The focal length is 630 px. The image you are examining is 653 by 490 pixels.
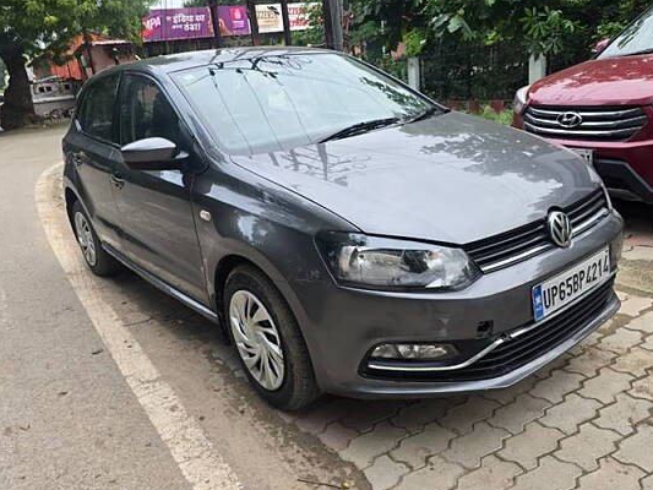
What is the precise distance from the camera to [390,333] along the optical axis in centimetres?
237

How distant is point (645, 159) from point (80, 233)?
4.44m

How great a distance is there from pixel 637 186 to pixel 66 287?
14.3 feet

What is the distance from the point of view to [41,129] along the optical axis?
24224 millimetres

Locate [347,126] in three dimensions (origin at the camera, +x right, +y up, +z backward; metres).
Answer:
(0.11, 0.63, -3.40)

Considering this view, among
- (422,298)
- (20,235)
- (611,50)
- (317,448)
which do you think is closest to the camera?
(422,298)

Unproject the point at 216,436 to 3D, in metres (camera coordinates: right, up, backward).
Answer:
(-0.51, -0.88, -2.88)

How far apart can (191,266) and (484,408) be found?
165cm

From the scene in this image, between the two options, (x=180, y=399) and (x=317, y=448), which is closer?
(x=317, y=448)

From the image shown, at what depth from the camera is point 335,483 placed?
2.50 metres

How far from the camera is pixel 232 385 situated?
332 centimetres

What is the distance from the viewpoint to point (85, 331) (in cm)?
424

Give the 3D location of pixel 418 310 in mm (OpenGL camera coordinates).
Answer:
(338, -242, -2315)

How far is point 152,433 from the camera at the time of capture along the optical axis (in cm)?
296

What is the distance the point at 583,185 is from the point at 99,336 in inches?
121

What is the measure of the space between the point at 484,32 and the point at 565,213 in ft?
25.5

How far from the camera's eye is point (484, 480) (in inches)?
94.4

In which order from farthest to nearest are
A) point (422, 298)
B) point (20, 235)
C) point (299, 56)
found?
point (20, 235) > point (299, 56) > point (422, 298)

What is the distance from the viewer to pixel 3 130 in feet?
82.4

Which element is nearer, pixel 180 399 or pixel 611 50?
pixel 180 399

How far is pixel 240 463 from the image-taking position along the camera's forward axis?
267 cm

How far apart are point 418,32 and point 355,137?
8.15m

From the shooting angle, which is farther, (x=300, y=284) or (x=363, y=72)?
(x=363, y=72)
